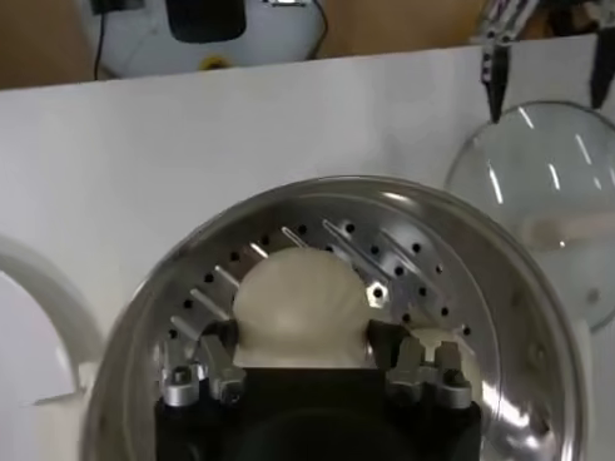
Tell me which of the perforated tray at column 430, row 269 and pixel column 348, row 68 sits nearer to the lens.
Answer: the perforated tray at column 430, row 269
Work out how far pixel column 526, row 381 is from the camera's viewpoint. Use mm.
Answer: 302 millimetres
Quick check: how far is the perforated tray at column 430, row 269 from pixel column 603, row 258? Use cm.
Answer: 33.4 centimetres
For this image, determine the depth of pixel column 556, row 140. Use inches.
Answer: 19.8 inches
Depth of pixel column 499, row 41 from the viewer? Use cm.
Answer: 34.6 centimetres
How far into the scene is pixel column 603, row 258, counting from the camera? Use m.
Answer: 0.516 metres
